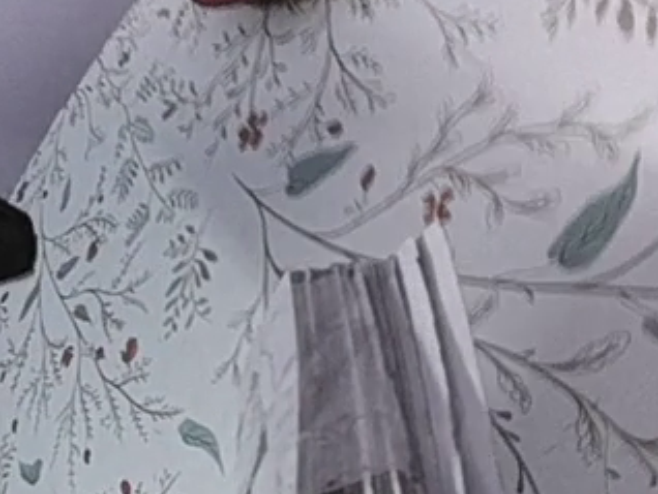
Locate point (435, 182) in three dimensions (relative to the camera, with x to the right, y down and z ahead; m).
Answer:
(0.031, -0.019, 0.208)

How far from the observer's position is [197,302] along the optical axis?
0.867 ft

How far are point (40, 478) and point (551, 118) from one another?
0.876 feet

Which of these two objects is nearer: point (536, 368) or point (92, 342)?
point (536, 368)

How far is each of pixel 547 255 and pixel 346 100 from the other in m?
0.108

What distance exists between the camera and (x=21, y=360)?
358 mm

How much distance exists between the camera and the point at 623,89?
17.5 centimetres

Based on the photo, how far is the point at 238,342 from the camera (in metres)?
0.239

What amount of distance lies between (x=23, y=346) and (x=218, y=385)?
181 mm

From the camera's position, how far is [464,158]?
0.670 ft

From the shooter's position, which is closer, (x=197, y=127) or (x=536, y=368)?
(x=536, y=368)

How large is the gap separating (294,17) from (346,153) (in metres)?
0.094

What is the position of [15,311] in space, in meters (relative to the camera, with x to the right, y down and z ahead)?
(-0.187, 0.036, 0.392)

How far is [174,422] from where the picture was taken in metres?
0.246

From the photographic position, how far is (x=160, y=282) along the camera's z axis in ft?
0.947

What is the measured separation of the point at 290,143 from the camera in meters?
0.265

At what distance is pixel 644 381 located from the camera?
0.143 m

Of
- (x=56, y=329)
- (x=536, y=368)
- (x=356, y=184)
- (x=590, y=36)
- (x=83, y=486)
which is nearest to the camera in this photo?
(x=536, y=368)

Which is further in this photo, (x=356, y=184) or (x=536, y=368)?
(x=356, y=184)

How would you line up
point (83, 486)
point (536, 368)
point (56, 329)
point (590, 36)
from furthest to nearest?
point (56, 329), point (83, 486), point (590, 36), point (536, 368)

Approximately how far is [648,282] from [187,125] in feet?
0.766

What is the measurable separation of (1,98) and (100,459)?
1.145ft

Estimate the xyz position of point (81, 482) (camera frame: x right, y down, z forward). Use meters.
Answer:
(-0.104, 0.098, 0.272)
